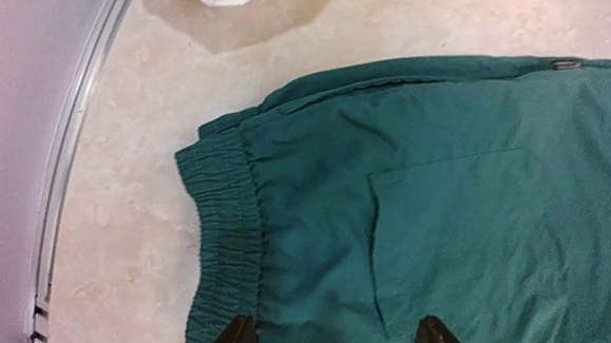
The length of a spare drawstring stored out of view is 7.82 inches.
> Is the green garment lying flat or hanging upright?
The green garment is lying flat on the surface.
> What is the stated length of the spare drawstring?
7.82 inches
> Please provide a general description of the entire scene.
A green garment with a gathered elastic band and a patch pocket lies on a pale beige, marbled surface. A pale purplish panel with a metallic edge runs along the left side, and part of a white object is visible at the top. Two dark tips, apparently belonging to the gripper, appear at the bottom edge.
> How much more must the gripper move forward for its fingers to be level with the pocket at pixel (422, 229), in millimetres?
143
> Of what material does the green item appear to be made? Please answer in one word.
Fabric
> What is the lateral distance, with direction, from the gripper tips to the pocket at pixel (422, 229), in millimetres?
right: 63
> Fingertips to the elastic waistband at pixel (221, 240), what's the distance, in millimetres?
168
